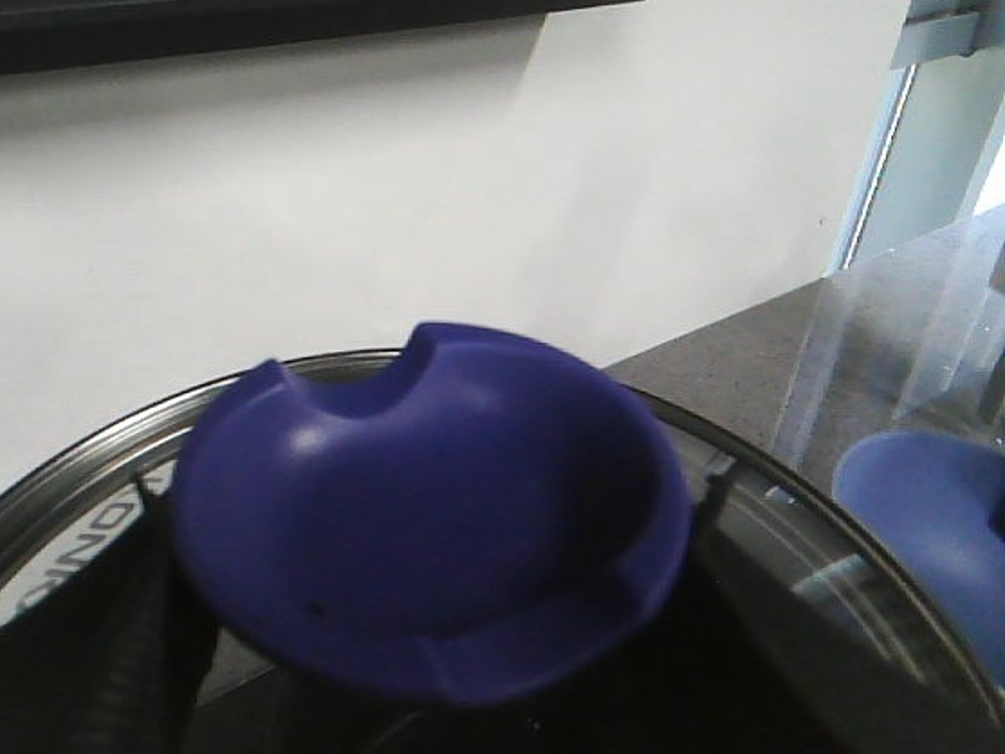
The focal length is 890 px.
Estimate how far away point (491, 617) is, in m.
0.10
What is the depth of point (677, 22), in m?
0.56
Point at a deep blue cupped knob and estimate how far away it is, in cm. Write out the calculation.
Pixel: (450, 527)
Endpoints: (191, 577), (676, 462)
Size in the image = √((676 - 191)² + (577 - 462)²) = 498 px
Real size ≈ 5.5 cm
Depth = focal length · real size / size in the image = 890 · 5.5 / 498 = 9.8 cm
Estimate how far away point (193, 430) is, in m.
0.11
